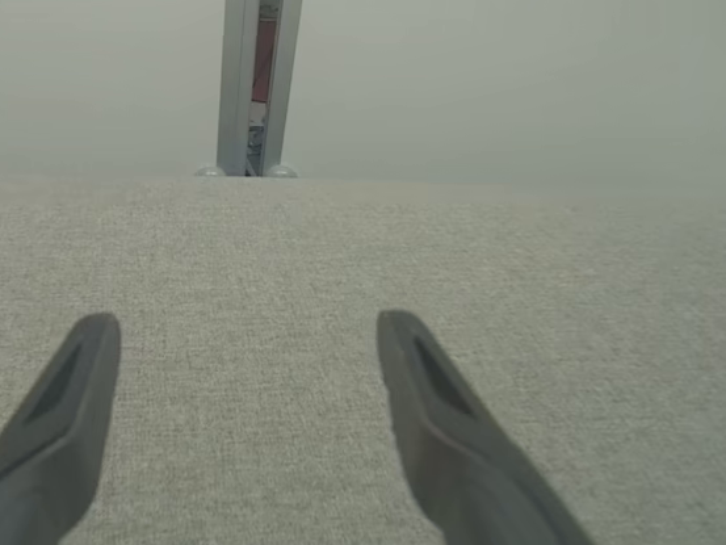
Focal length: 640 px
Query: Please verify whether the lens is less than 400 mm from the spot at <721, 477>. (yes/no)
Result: Yes.
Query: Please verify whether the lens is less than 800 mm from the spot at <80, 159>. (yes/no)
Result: Yes.
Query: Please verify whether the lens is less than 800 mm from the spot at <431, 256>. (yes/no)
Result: Yes.
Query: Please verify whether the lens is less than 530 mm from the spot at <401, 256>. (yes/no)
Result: Yes.
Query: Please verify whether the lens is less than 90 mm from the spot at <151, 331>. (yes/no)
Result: No.
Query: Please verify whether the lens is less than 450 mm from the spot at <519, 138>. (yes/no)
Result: No.
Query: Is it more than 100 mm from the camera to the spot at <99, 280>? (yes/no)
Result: Yes.
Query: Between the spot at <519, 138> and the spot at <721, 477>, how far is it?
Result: ~543 mm.
